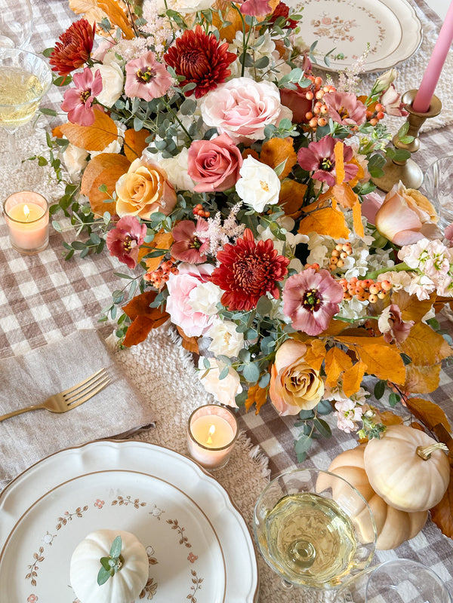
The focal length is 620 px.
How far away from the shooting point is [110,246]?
0.71 metres

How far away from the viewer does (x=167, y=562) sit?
0.69 meters

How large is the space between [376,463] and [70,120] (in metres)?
0.53

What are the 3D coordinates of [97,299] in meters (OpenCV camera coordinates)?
(-0.20, 0.00, 0.94)

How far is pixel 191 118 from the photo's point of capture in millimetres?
742

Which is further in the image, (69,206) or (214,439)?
(69,206)

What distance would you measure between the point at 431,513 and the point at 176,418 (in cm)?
34

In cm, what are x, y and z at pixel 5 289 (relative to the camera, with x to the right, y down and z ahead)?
(-33, -2, 93)

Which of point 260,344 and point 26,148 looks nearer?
point 260,344

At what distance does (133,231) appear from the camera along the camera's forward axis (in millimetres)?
702

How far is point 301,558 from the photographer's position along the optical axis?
68 centimetres

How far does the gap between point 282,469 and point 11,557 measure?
13.5 inches

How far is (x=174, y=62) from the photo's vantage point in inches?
26.9

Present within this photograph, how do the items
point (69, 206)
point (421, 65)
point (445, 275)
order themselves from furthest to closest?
point (421, 65) > point (69, 206) > point (445, 275)

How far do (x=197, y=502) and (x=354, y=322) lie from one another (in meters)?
0.28

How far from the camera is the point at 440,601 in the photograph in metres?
0.63

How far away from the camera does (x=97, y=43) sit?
3.80 ft

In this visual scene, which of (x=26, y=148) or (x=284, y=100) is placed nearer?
(x=284, y=100)

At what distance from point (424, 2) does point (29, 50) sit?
934 mm

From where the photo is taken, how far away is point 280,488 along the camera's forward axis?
69 cm

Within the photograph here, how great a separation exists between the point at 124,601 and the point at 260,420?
305 millimetres

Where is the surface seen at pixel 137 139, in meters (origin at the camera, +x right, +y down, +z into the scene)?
(-0.11, -0.20, 0.77)

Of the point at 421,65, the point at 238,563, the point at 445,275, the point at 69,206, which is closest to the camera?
the point at 445,275
